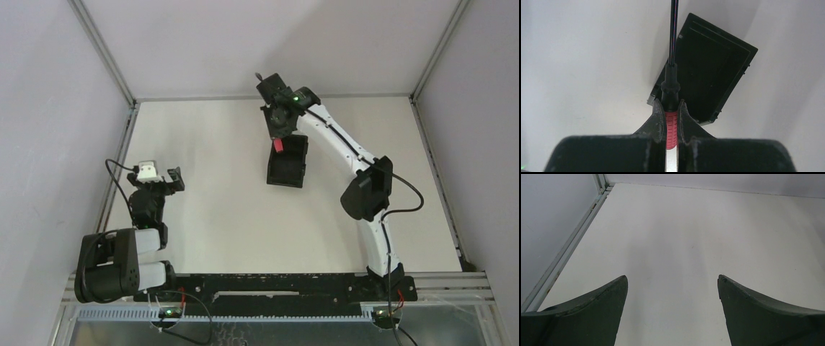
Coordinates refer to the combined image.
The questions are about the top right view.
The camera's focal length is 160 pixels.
Q1. Say which is nearer to the lens: the screwdriver at [670, 83] or the bin at [711, 75].
A) the screwdriver
B) the bin
A1. A)

Q2. Point [784, 90]: more than 60 cm from the lens or not?
A) No
B) Yes
A2. A)

Q3. What's the range from the camera to point [783, 105]?
A) 95 cm
B) 57 cm
C) 35 cm
D) 21 cm
A3. C)

